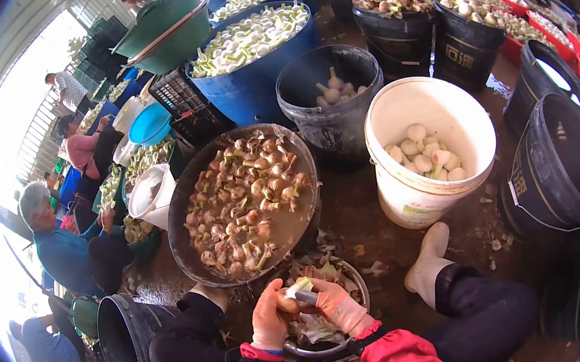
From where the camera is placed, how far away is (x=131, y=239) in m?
1.02

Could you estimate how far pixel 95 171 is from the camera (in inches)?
63.49

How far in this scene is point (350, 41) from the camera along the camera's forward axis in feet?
3.87

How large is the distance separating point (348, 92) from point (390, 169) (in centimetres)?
43.6

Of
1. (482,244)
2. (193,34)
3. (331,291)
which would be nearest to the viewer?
(331,291)

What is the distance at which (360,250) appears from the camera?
67.0 centimetres

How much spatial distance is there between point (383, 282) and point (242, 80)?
82.9 cm

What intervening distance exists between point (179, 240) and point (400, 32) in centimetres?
116.2

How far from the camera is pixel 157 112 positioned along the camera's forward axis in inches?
48.18

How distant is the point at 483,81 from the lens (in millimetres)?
682

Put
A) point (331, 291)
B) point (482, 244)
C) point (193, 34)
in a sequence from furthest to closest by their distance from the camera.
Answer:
point (193, 34)
point (482, 244)
point (331, 291)

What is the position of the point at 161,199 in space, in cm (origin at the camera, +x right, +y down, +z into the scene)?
(-52.9, 7.5, 79.1)

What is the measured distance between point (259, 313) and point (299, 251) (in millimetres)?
374

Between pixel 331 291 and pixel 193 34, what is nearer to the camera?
pixel 331 291

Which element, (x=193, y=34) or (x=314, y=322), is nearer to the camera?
(x=314, y=322)

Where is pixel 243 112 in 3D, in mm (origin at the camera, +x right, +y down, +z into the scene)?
(-190, -276, 843)

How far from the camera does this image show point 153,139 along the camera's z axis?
3.849 ft

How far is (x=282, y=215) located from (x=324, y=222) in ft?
0.57

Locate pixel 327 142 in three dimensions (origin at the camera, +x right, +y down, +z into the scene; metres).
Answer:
(0.110, -0.115, 0.638)

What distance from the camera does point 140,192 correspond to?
91.8 centimetres

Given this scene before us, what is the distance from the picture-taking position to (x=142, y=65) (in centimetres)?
77.9

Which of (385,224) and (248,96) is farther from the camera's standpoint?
(248,96)

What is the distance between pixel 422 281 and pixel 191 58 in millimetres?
1279
